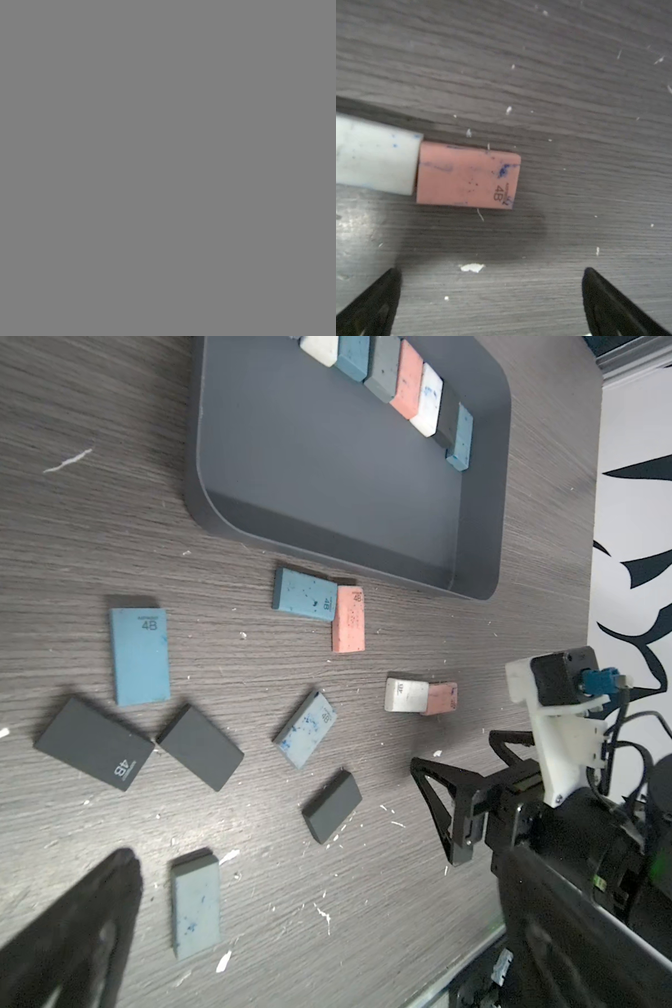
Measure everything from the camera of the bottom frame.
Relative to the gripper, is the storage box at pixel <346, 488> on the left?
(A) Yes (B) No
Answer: B
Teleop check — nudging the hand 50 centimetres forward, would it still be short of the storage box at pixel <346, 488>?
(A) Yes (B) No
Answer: B
